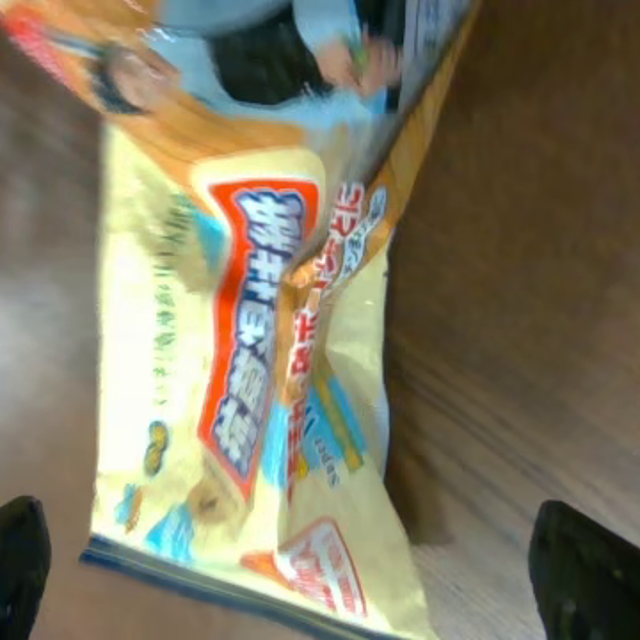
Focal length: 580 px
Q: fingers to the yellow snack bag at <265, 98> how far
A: Estimated at 87 mm.
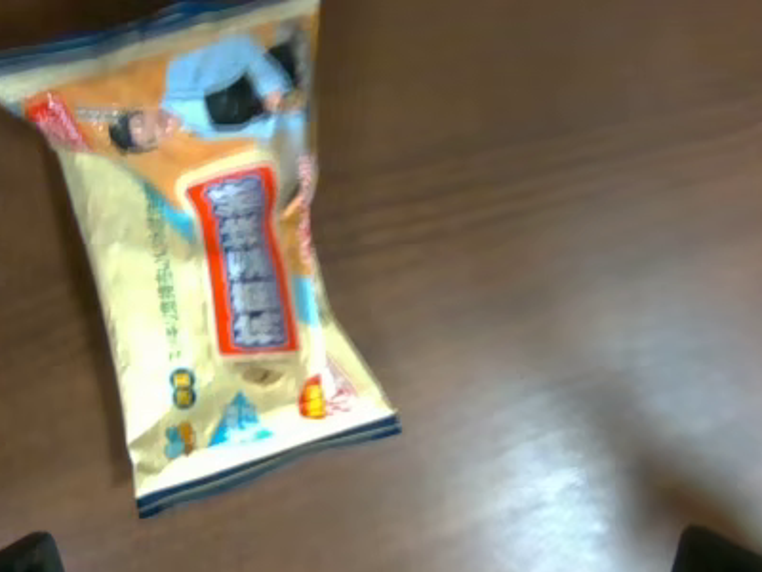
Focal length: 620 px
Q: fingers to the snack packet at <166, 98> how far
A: Estimated at 233 mm.
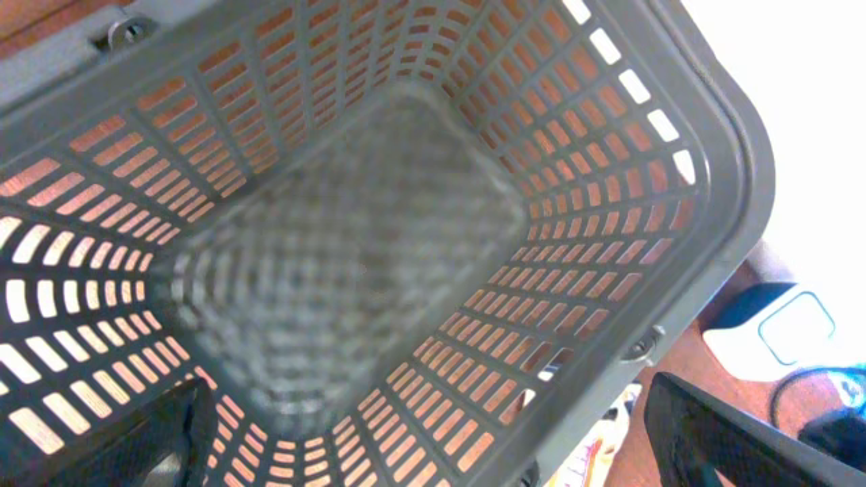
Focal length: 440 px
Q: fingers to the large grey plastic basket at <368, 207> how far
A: Estimated at 378 mm.
